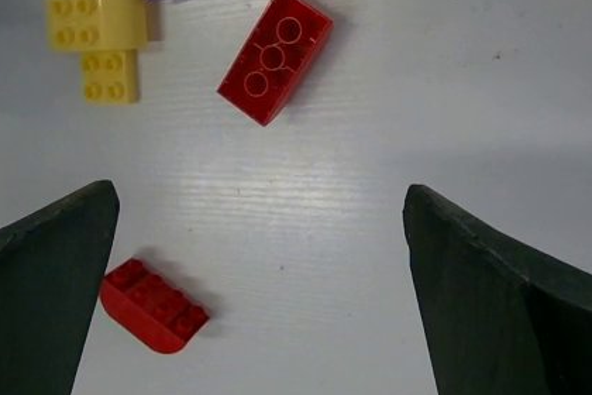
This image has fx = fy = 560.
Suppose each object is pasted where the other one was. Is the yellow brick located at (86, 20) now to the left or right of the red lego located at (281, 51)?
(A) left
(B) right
B
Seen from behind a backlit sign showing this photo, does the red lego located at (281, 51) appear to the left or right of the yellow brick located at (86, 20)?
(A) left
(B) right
A
